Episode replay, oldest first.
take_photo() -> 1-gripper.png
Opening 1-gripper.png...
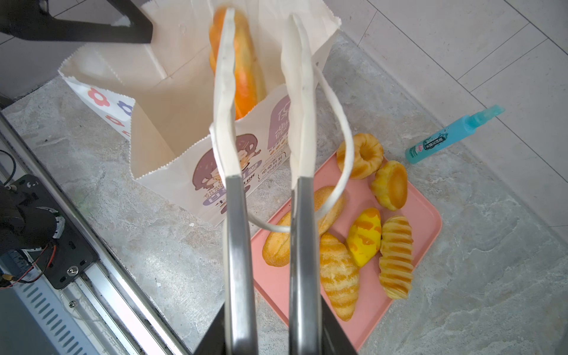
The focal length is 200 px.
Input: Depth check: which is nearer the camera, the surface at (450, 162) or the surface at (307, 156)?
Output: the surface at (307, 156)
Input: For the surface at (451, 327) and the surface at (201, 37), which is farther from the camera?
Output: the surface at (451, 327)
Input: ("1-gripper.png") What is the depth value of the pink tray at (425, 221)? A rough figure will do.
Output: about 44cm
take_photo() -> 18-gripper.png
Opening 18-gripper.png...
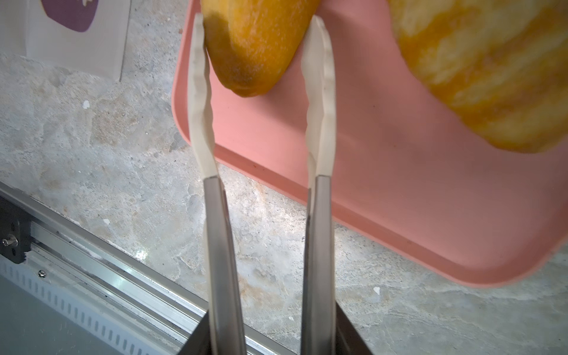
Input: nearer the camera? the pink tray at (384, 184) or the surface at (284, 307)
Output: the pink tray at (384, 184)
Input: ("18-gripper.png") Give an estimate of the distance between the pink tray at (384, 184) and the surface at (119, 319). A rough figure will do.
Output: about 33cm
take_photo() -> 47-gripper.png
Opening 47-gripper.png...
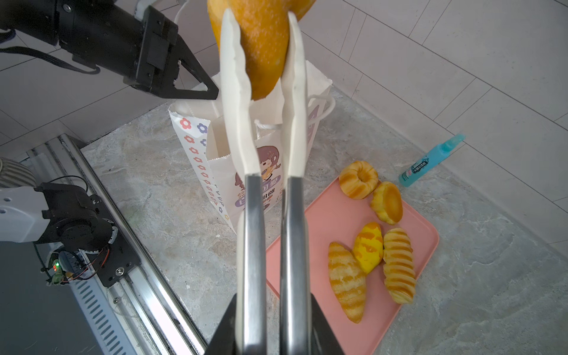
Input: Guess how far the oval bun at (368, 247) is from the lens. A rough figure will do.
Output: about 43cm
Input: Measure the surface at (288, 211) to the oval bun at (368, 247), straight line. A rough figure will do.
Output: about 42cm
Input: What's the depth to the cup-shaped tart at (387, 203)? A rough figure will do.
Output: about 46cm
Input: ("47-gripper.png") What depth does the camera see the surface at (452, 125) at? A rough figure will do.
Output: about 53cm
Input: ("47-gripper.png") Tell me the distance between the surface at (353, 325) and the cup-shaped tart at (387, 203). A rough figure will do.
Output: about 25cm
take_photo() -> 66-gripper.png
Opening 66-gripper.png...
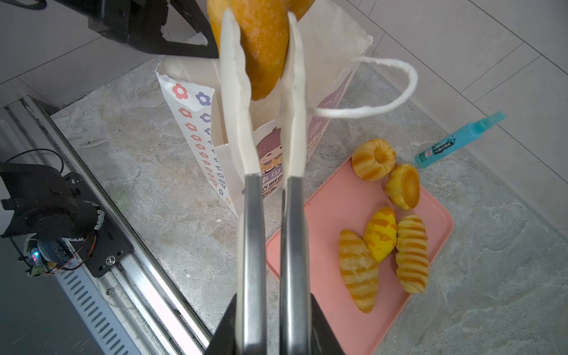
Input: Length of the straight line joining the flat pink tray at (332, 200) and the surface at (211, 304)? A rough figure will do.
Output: about 31cm
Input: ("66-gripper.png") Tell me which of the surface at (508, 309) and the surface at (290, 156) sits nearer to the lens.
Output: the surface at (290, 156)
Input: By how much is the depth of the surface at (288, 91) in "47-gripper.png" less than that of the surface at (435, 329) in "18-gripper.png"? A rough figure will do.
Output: 7cm
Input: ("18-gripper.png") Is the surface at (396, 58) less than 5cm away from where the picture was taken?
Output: nope
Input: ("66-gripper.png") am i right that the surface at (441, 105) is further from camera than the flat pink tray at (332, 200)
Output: yep
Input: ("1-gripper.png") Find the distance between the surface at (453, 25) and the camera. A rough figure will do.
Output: about 40cm
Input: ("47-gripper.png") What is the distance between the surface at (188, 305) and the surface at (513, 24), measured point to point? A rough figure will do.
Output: about 79cm
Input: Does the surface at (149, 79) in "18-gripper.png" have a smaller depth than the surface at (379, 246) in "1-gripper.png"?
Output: yep
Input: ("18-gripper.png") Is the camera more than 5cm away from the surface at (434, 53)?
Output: yep
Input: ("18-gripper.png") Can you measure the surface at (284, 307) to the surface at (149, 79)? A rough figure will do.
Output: about 23cm
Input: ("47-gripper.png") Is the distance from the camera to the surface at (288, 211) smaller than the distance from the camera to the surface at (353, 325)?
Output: yep
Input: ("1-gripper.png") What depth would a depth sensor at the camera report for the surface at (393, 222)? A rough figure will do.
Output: about 38cm
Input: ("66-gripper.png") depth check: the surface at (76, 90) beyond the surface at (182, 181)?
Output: yep
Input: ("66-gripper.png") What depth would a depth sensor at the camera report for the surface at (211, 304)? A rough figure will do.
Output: about 37cm
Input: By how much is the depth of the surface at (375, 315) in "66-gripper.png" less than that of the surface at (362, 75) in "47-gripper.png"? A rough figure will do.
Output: 23cm
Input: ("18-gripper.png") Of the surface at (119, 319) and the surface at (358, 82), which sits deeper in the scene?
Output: the surface at (119, 319)
